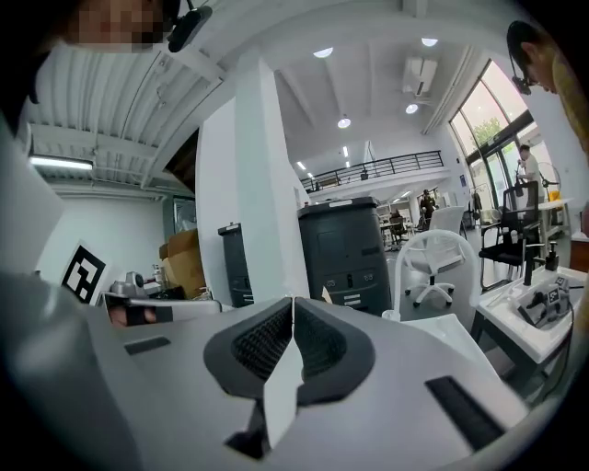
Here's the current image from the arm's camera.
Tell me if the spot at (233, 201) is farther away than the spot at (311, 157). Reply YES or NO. NO
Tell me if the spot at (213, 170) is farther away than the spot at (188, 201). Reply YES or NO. NO
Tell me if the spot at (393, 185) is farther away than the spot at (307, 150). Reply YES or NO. NO
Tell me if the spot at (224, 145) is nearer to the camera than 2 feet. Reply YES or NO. NO
